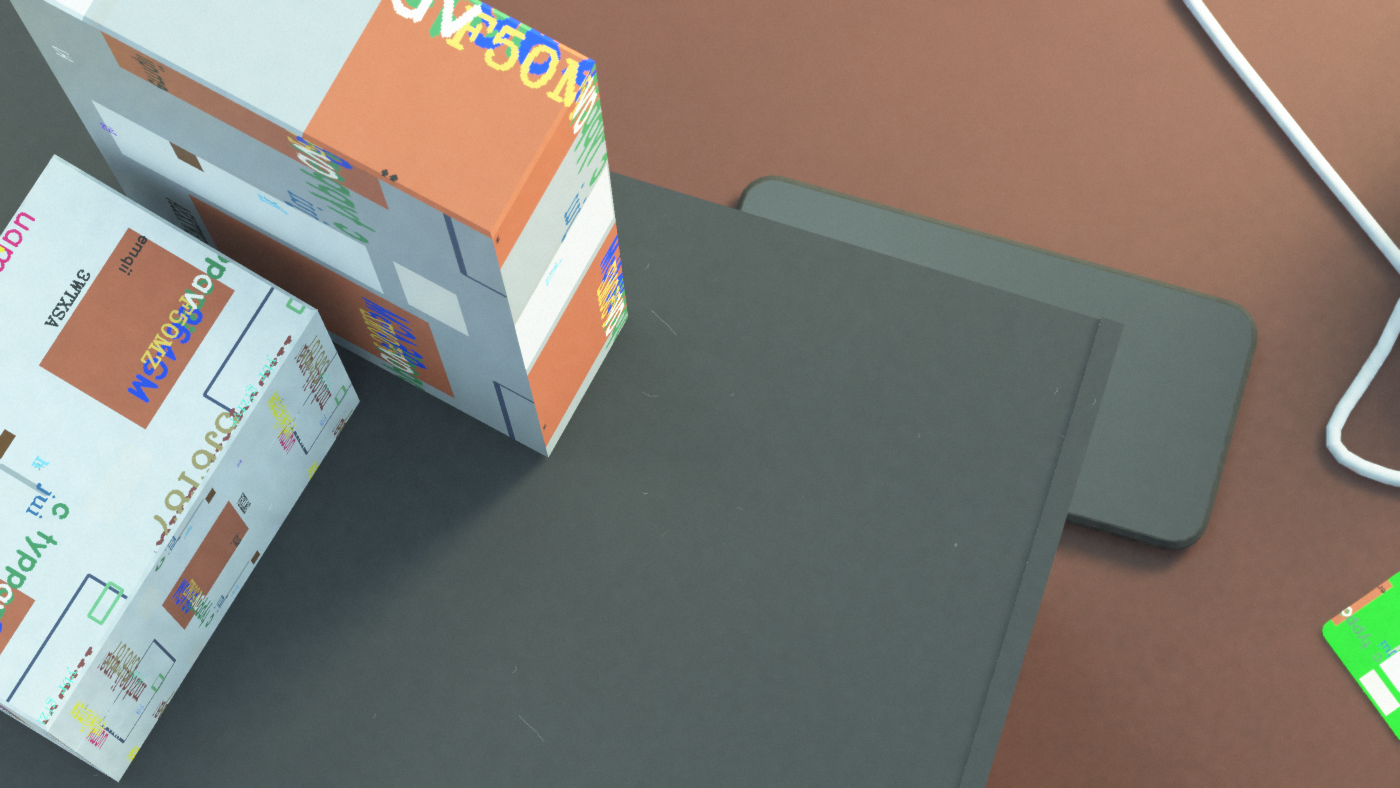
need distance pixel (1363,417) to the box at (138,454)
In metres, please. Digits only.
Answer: 0.515
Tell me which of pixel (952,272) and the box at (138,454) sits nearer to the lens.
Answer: box at (138,454)
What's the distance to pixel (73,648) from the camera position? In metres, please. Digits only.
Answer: 0.742
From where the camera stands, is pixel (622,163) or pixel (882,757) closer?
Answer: pixel (882,757)
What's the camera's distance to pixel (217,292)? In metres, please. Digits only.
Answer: 0.756
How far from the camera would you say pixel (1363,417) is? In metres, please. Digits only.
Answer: 1.164
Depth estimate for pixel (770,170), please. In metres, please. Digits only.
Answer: 1.182
